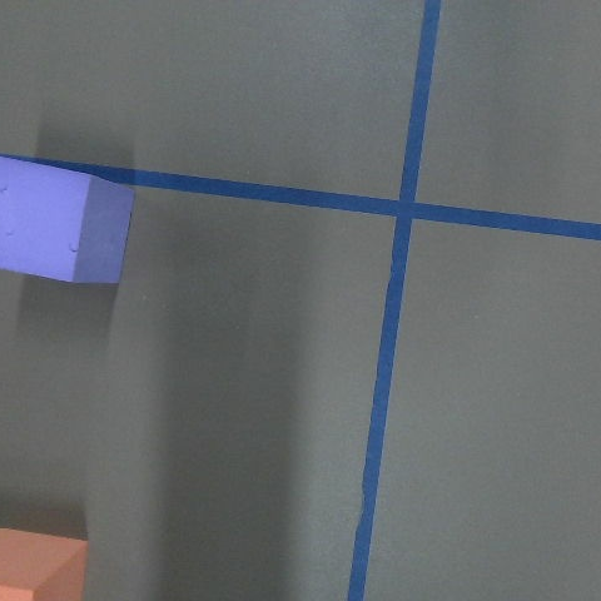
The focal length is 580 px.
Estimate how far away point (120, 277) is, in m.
0.38
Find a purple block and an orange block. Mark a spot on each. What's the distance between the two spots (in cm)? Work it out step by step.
Purple block: pixel (50, 222), depth ≈ 31.5 cm
Orange block: pixel (14, 564), depth ≈ 34.1 cm
Difference across the image ≈ 20.1 cm
Depth difference = 34.1 - 31.5 = 2.6 cm
Distance = √(difference across the image² + depth difference²) = √(20.1² + 2.6²) = 20.3 cm
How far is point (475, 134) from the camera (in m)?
0.37
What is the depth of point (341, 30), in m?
0.37
